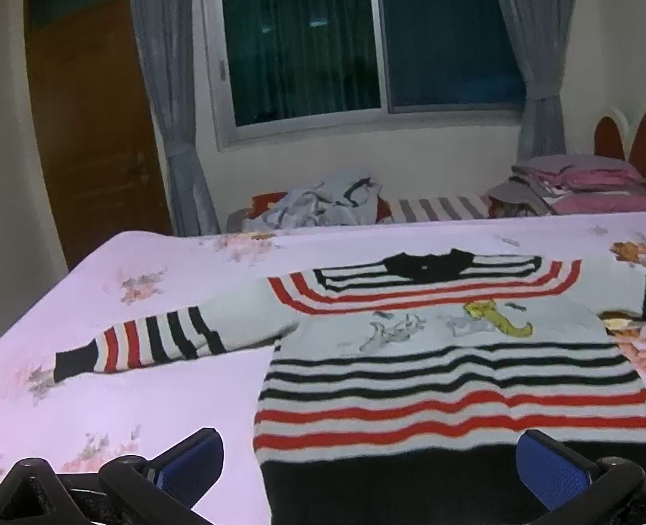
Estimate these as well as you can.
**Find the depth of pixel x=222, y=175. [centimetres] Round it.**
242cm.

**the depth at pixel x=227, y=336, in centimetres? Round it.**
61cm.

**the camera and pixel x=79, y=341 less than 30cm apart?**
No.

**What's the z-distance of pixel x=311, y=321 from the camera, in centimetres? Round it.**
63cm.

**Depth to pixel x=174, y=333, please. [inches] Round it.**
25in.

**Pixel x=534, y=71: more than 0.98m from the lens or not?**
Yes.

